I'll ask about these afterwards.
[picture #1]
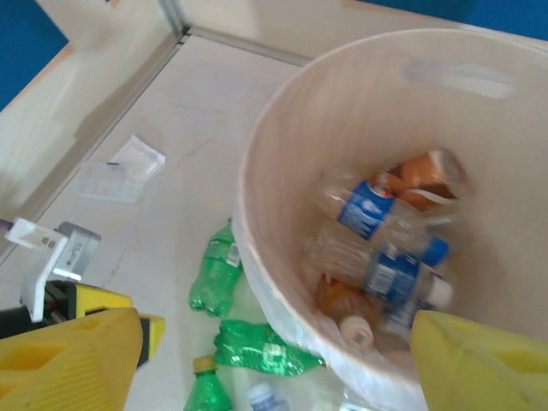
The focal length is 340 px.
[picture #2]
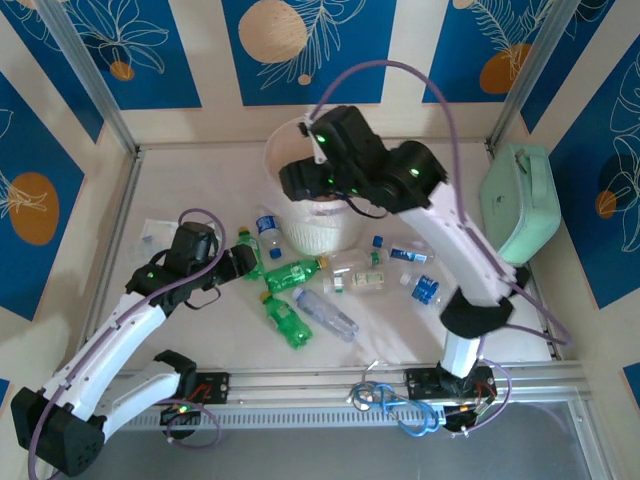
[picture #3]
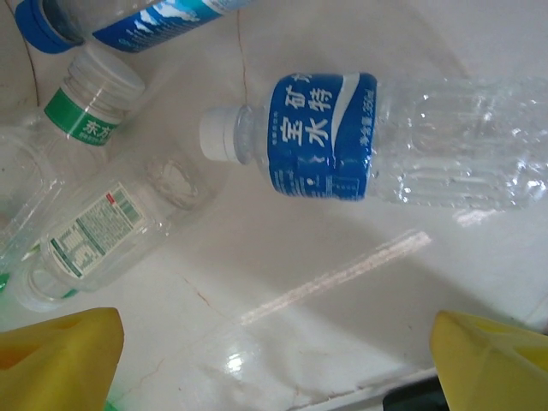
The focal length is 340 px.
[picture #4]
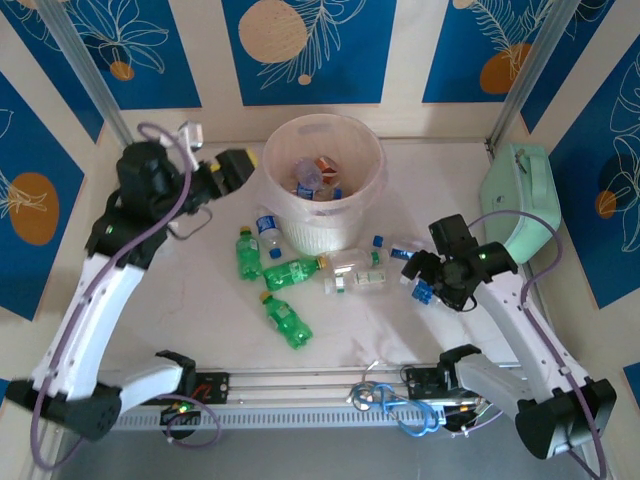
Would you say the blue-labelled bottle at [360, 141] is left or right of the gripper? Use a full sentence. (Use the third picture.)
To bring the tool in line with the blue-labelled bottle at [360, 141], nudge it right.
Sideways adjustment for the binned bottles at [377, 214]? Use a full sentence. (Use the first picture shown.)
The left/right gap between the gripper fingers and the binned bottles at [377, 214] measures 10.3 centimetres right.
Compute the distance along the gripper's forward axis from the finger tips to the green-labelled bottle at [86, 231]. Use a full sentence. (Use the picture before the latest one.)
The forward distance from the fingertips along the gripper's axis to the green-labelled bottle at [86, 231] is 9.9 centimetres.
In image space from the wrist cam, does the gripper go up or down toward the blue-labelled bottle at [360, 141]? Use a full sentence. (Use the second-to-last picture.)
For the fingers to point right at the blue-labelled bottle at [360, 141], the wrist-cam view says move up.
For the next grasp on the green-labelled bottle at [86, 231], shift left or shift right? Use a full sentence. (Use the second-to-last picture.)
The lateral correction needed for the green-labelled bottle at [86, 231] is to the left.
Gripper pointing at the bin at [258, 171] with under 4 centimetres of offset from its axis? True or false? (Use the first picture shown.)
true
